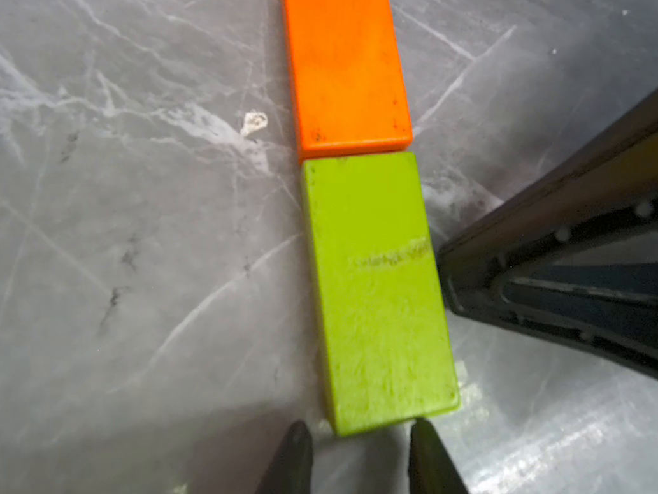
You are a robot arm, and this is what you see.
Before I do anything, I need to know how wide the lime green block at 391,377 is. In centimetres, please. Answer: approx. 3 centimetres
